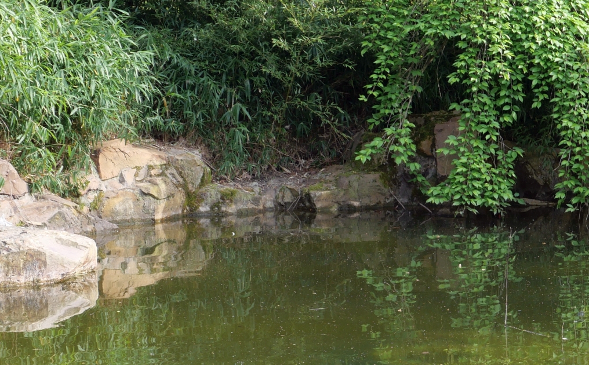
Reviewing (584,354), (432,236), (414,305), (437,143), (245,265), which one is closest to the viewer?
(584,354)

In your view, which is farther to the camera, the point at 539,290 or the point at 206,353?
the point at 539,290

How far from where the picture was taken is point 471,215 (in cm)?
1012

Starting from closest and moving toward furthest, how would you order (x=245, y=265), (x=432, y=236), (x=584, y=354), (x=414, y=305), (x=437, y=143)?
(x=584, y=354), (x=414, y=305), (x=245, y=265), (x=432, y=236), (x=437, y=143)

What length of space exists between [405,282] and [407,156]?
362cm

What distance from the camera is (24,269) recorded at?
667 cm

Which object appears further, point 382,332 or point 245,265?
point 245,265

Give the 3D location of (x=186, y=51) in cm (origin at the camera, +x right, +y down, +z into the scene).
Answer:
(-129, -158, 1114)

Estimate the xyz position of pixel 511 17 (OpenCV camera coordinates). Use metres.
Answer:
(2.24, -1.71, 9.19)

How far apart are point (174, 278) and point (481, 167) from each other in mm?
3761

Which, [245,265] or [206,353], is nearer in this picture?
[206,353]

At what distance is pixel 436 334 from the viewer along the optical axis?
5.20 m

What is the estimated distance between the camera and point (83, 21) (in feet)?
32.0

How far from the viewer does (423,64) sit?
10.2 metres

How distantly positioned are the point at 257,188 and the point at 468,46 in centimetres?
314

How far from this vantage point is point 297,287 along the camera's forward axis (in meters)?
6.61

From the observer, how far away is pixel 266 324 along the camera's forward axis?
18.3ft

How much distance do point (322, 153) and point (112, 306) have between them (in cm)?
595

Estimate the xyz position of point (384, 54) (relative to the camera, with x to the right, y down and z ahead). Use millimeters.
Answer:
(993, -1412, 9914)

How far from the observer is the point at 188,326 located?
5.62m

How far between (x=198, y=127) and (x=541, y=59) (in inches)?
167

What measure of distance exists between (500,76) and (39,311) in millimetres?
5357

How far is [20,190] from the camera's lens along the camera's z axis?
893cm
